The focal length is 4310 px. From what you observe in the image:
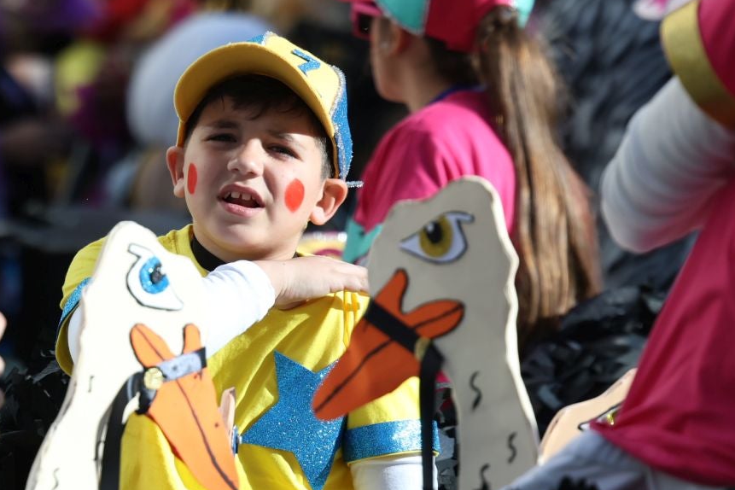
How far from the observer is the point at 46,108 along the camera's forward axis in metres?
18.9

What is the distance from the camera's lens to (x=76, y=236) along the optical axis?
1228 centimetres

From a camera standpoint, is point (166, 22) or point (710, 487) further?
point (166, 22)

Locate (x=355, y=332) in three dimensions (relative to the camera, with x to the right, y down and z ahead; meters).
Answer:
(-0.02, 0.12, 5.74)

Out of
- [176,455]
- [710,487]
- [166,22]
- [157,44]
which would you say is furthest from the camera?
[166,22]

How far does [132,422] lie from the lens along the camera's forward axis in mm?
6411

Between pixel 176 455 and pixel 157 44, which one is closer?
pixel 176 455

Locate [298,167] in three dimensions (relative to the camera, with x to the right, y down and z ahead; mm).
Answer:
(-103, -115, 6420)

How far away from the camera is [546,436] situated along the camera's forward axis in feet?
21.1

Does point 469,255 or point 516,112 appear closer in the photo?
point 469,255

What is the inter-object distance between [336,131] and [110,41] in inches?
563

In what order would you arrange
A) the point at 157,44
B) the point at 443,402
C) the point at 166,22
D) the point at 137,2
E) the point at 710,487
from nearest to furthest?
the point at 710,487 < the point at 443,402 < the point at 157,44 < the point at 166,22 < the point at 137,2

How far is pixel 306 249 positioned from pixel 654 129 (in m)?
2.01

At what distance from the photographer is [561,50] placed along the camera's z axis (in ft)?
33.6

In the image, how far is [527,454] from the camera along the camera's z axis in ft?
17.9

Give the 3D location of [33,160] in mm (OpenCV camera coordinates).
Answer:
(-1279, -323, 16514)

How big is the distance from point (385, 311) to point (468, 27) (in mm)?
2180

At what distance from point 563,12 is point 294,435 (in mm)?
5757

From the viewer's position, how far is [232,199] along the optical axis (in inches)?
250

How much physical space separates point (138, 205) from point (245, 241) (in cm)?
682

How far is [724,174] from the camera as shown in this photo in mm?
5047

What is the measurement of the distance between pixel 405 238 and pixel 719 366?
84 cm

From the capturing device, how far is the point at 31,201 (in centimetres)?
1689
